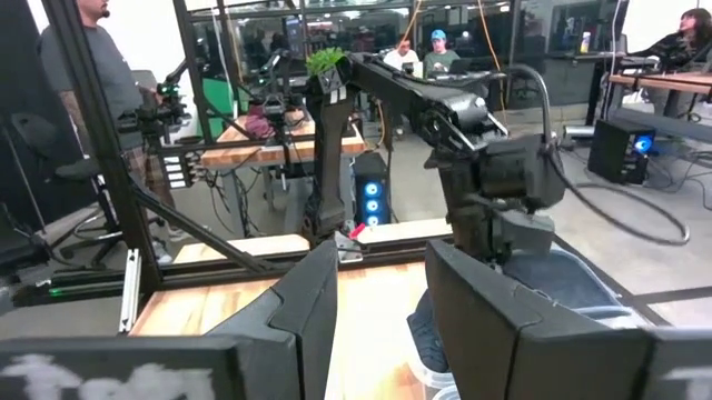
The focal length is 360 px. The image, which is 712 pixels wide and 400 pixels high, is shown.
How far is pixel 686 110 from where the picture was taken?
3031 millimetres

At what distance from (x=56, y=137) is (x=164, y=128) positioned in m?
1.338

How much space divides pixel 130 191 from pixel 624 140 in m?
3.538

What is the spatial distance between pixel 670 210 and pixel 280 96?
9.455 ft

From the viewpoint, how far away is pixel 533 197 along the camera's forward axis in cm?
36.5

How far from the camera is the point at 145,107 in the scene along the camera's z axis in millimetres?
1705

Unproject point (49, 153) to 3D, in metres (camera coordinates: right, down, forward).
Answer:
(-2.024, -0.285, 2.379)

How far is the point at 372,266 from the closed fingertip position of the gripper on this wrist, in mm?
689

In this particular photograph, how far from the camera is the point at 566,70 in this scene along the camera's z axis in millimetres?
4601

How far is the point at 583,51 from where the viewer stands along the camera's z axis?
4.032 m

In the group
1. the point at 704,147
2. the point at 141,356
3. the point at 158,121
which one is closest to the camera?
the point at 141,356

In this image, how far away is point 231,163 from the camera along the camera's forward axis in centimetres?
168.8

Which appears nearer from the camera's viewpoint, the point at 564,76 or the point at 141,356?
the point at 141,356

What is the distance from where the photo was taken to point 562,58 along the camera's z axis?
4.519 meters

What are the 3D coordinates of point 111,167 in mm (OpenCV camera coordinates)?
(-431, -53, 638)

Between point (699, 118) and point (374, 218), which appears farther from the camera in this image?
point (699, 118)

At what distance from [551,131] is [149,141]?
1810mm

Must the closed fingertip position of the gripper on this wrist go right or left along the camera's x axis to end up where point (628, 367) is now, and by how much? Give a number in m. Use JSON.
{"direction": "right", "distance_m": 0.020}

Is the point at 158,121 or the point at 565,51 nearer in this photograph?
the point at 158,121

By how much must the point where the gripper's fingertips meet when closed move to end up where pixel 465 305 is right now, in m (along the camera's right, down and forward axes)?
(0.014, 0.005, -0.030)

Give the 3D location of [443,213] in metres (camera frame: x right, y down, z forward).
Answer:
(0.685, 0.131, 2.784)

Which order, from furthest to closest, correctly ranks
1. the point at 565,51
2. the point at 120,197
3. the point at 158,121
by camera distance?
1. the point at 565,51
2. the point at 158,121
3. the point at 120,197

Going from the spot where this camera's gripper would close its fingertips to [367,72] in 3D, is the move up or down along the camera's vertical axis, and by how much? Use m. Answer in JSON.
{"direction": "up", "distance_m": 0.196}

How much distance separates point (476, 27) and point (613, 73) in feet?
5.618

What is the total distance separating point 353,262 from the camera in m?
0.778

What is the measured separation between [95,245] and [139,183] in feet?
7.588

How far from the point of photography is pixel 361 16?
4419mm
